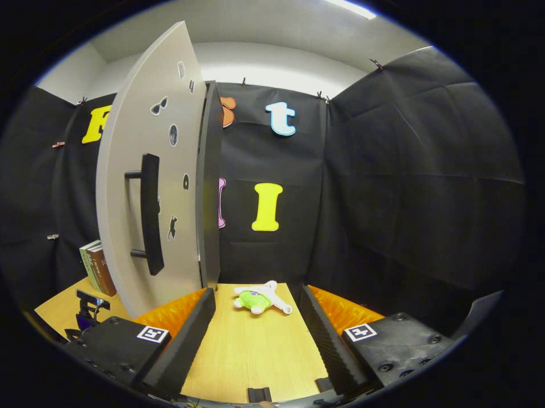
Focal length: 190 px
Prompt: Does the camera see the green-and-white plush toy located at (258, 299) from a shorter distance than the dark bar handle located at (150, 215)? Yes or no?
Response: No.

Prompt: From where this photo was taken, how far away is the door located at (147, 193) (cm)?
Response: 14.3cm.

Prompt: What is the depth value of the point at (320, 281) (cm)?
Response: 97.8cm.

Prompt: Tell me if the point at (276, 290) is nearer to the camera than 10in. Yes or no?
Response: No.

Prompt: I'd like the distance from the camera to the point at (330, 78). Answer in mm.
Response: 1115mm.

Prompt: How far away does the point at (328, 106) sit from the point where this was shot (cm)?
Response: 104.0cm.

